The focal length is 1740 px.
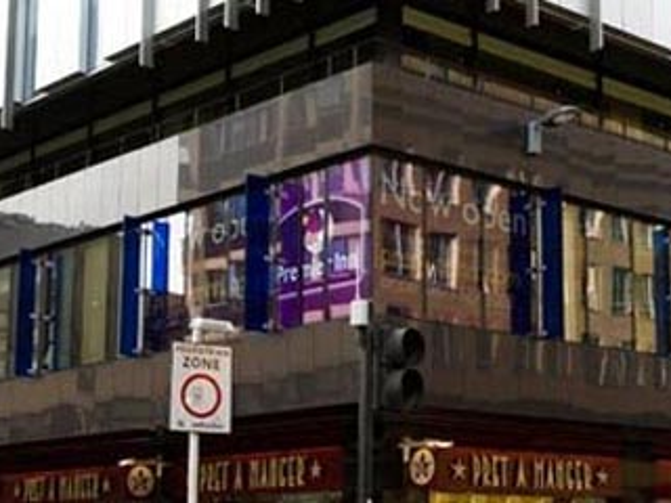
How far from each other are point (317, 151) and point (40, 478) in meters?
10.2

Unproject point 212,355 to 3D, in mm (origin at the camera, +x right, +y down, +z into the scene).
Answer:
(-1003, 851, 14321)

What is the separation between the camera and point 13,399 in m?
27.1

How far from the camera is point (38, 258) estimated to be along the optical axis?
28.0 m

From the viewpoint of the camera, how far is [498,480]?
24052mm

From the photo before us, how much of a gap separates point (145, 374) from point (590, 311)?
6217mm

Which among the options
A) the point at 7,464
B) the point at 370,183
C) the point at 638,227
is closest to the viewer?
the point at 370,183

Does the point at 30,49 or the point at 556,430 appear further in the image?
the point at 30,49

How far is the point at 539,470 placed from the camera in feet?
81.2

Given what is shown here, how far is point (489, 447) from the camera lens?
79.4ft

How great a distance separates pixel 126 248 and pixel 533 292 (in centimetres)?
621

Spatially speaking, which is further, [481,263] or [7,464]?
[7,464]

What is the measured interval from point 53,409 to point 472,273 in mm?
7358

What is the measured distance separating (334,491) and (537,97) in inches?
284

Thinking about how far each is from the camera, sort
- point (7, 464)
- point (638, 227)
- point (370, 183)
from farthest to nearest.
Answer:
point (7, 464)
point (638, 227)
point (370, 183)

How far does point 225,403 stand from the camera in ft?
46.6

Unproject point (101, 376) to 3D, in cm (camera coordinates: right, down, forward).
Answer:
(-335, 179, 2520)

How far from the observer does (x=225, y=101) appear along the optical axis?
27358 millimetres

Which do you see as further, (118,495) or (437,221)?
(118,495)

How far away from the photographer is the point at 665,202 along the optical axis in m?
25.4

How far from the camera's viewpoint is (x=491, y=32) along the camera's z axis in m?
25.8

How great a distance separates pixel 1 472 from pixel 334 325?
1148cm

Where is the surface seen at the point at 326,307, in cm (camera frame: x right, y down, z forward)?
(-12, 69, 2170)
